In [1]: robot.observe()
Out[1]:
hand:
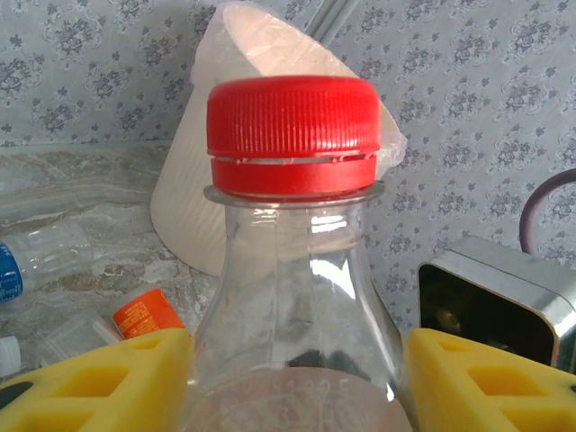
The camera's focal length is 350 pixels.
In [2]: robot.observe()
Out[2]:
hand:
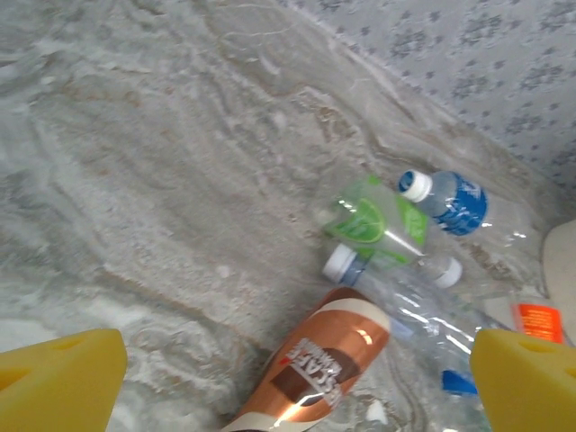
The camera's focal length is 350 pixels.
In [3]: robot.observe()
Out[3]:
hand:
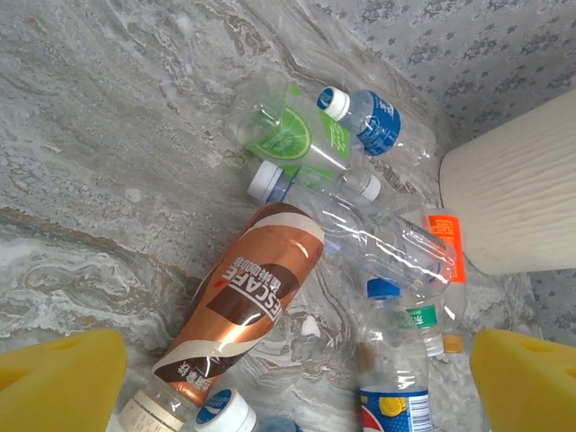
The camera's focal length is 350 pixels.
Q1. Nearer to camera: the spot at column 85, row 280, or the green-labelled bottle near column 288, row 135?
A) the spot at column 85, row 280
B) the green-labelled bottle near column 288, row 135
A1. A

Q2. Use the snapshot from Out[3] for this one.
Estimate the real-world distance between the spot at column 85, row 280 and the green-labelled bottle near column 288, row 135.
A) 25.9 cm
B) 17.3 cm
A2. B

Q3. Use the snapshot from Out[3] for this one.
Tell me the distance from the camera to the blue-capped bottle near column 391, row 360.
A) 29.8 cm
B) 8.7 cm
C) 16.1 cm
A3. A

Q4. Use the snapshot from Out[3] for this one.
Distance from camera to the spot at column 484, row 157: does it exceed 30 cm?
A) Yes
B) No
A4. A

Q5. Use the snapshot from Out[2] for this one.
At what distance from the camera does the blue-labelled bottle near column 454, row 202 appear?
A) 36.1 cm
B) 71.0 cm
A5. A

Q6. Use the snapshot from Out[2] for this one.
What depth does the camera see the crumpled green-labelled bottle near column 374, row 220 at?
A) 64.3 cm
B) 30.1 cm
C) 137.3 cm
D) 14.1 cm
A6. B

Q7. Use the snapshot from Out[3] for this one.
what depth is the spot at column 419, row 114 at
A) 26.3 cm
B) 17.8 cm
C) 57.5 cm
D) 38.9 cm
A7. C

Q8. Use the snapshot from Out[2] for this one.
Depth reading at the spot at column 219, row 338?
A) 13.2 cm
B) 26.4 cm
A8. B

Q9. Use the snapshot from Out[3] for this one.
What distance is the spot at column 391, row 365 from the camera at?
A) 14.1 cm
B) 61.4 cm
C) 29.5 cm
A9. C

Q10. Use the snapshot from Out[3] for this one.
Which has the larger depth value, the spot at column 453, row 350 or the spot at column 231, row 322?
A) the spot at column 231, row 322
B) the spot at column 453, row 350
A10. B

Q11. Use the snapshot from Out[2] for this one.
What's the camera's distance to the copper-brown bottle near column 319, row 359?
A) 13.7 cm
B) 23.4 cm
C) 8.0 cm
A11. B

